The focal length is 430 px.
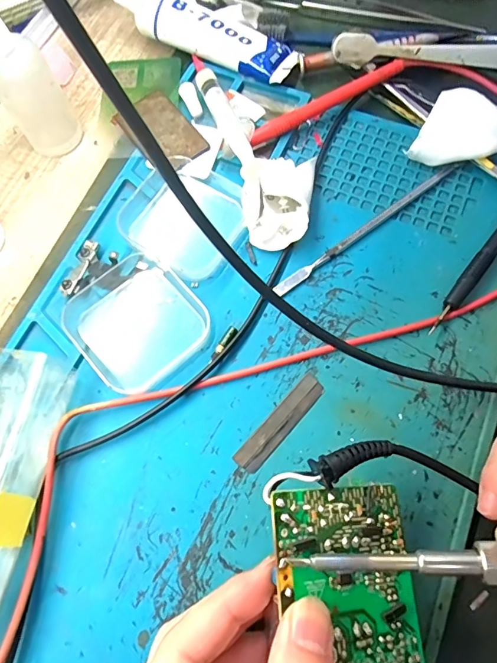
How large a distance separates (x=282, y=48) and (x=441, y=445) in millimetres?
272

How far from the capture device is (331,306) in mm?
237

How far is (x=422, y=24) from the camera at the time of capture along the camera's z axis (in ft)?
0.972

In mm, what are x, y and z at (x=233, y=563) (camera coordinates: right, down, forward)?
(-7, 106, 196)

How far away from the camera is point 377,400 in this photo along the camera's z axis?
0.717ft

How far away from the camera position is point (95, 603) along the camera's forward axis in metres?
0.194

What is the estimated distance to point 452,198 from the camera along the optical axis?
25.7 cm

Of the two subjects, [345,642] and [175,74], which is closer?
[345,642]

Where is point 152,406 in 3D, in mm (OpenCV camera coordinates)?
(-50, 39, 222)

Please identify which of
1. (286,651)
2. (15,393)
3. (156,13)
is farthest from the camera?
(156,13)

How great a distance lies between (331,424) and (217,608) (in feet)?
0.317

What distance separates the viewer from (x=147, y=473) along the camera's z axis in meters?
0.212

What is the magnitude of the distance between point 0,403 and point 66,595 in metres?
0.092

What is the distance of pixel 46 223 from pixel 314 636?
25.6 centimetres

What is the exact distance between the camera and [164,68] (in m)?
0.296

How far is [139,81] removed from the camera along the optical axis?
293 millimetres

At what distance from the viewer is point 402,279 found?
240mm

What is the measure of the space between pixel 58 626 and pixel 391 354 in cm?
20.3

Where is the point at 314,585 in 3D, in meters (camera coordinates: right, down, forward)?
(0.025, 0.094, 0.160)

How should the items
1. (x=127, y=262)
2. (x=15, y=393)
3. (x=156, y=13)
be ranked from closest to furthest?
(x=15, y=393)
(x=127, y=262)
(x=156, y=13)

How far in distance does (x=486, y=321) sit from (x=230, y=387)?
14.1 centimetres

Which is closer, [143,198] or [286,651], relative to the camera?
[286,651]
